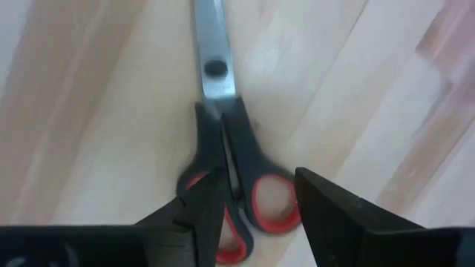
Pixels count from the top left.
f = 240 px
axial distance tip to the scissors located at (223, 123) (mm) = 25
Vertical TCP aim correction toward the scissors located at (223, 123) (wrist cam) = up
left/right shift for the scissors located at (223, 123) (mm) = 18 to the left
